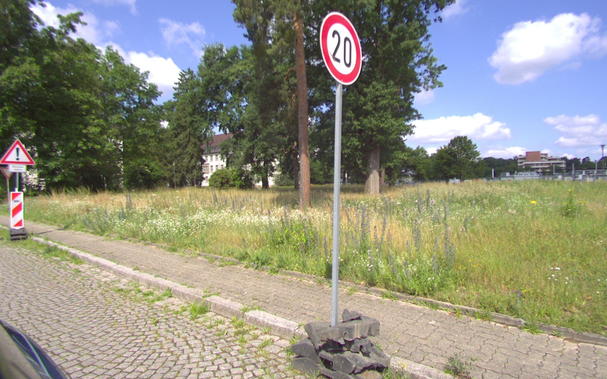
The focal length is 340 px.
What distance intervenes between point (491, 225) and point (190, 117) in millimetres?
58674

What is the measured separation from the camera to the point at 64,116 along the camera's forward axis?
2716cm

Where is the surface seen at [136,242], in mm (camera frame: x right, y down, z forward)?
(-4378, 1334, 9011)

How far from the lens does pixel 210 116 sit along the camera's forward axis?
56.4 m

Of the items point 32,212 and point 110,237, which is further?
point 32,212

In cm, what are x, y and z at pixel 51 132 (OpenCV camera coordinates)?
(-1926, -427, 2618)

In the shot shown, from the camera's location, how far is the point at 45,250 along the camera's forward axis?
8.94 metres

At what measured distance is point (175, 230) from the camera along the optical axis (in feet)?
27.5

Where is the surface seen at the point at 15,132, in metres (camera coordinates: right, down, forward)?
(-19.08, -3.68, 22.66)

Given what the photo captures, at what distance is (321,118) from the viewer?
29.8 metres

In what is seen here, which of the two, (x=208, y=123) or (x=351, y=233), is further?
(x=208, y=123)

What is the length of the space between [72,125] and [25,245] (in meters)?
25.2

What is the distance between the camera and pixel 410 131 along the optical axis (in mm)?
30400

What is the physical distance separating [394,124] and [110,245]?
74.2 feet

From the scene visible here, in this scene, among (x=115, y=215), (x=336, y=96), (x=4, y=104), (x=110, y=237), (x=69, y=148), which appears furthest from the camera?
(x=69, y=148)

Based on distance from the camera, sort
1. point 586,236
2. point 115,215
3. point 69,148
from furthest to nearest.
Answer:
point 69,148 → point 115,215 → point 586,236

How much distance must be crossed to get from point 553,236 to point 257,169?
152ft

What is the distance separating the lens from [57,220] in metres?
13.7

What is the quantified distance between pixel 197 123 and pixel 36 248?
2053 inches

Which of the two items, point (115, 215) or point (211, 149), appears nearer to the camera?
point (115, 215)

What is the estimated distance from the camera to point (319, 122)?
30688mm

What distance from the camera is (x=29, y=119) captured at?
88.4 ft

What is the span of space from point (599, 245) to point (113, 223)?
38.6 feet
